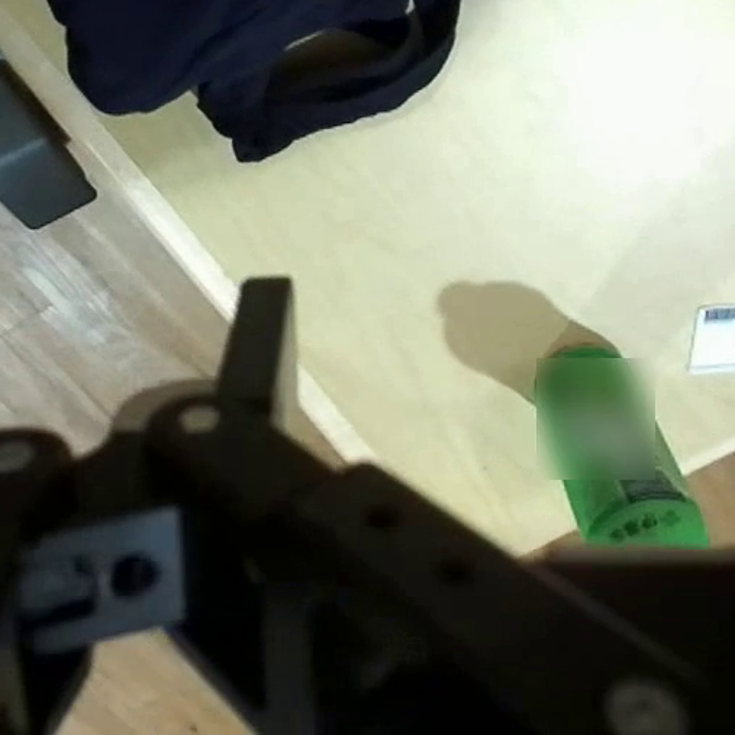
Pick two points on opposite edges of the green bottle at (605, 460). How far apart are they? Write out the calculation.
True size ≈ 6.4 cm
Opposite edges: (562, 481), (661, 435)
Size in pixels = √((661 − 562)² + (481 − 435)²) = 109 px
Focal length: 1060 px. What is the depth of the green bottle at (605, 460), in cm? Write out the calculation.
Distance = focal length × true size / size in pixels = 1060 × 6.4 / 109 = 62.2 cm
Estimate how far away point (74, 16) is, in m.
0.46
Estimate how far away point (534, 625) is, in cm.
7.6
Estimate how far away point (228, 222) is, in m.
0.63
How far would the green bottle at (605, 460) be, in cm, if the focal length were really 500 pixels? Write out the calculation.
Distance = focal length × true size / size in pixels = 500 × 6.4 / 109 = 29.4 cm
